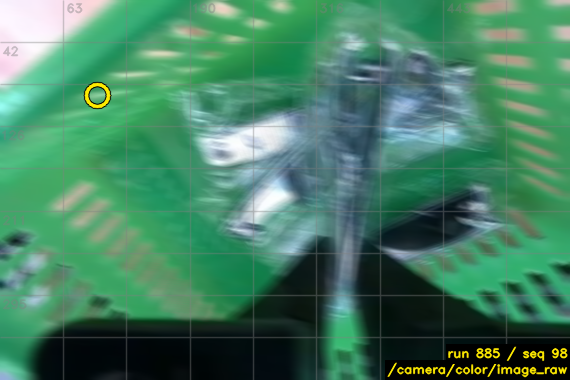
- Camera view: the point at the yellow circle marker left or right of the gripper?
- Left!
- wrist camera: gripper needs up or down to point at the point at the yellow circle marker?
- Up, in the camera frame.
